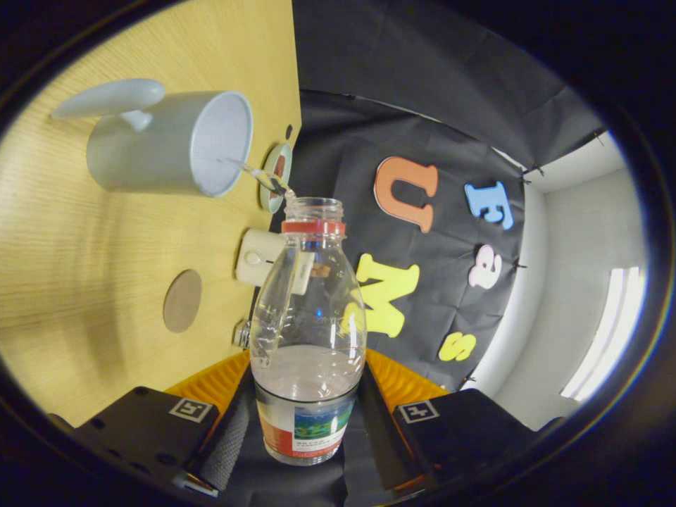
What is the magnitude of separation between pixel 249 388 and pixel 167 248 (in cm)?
20.7

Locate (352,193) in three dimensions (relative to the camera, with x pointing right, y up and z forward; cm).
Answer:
(6.0, 26.5, 86.0)

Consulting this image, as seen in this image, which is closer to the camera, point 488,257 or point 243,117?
point 243,117

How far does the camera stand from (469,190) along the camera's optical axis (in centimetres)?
98.8

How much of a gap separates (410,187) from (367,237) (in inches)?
12.59

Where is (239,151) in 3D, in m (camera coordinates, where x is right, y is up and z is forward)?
(-0.062, 0.079, 0.128)

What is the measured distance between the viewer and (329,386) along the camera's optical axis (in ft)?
0.30

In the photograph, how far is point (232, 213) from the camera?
39.2 cm

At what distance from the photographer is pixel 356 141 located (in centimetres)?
84.7

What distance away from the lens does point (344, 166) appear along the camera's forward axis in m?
0.84

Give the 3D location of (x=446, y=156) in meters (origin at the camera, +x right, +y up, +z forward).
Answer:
(0.540, 0.532, 0.933)

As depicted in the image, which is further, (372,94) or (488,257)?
(488,257)

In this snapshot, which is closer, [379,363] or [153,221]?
[379,363]

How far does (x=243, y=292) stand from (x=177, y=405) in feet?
1.84

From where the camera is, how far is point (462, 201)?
98.1 centimetres

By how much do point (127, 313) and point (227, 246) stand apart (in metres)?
0.27

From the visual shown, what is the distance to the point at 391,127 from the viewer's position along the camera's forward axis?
86.1 centimetres

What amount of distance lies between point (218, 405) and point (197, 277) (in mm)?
279

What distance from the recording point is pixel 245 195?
442 millimetres

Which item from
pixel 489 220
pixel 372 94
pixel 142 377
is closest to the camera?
pixel 142 377

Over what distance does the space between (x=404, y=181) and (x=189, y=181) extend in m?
0.94

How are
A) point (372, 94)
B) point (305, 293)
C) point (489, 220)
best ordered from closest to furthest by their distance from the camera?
point (305, 293), point (372, 94), point (489, 220)

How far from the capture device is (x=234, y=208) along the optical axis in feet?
1.30
